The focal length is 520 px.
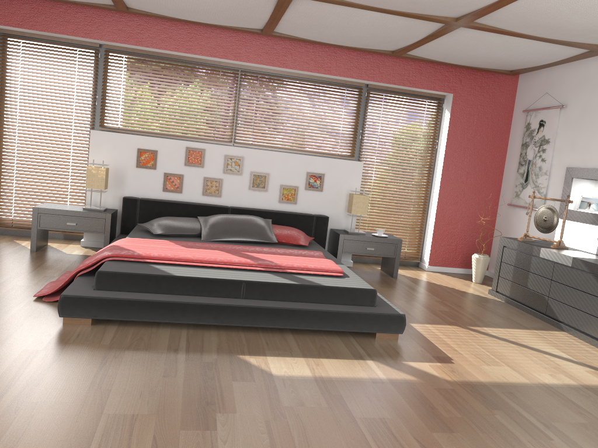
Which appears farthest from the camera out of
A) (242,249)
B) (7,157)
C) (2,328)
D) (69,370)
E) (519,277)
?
(7,157)

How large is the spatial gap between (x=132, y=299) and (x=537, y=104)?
15.8 feet

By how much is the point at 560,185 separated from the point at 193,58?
404cm

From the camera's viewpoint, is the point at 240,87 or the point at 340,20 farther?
the point at 240,87

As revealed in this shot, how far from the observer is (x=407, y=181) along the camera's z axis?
6.29m

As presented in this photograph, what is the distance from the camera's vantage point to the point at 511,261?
5023 mm

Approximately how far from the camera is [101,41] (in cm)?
527

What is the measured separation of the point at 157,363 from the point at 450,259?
443 cm

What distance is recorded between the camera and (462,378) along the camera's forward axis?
296 cm

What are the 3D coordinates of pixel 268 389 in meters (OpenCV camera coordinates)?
(-0.15, 0.81, 2.53)

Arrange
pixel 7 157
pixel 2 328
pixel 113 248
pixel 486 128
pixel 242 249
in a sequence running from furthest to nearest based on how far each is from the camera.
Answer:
pixel 486 128 > pixel 7 157 > pixel 242 249 > pixel 113 248 > pixel 2 328

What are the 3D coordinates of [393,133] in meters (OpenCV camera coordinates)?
(1.12, -1.07, 6.12)

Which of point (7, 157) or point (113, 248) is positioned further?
point (7, 157)

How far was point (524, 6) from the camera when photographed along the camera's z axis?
11.8ft

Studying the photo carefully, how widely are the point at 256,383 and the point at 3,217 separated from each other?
13.7ft

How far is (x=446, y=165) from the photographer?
6.10 meters

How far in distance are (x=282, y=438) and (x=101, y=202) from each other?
3957mm

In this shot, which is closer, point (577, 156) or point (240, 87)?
point (577, 156)

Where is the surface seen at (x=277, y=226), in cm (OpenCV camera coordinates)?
(-21, 2, 519)

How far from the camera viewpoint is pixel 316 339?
3332mm

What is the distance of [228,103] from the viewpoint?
18.9 feet

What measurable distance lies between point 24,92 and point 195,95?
172 cm

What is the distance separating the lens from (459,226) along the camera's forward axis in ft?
20.5
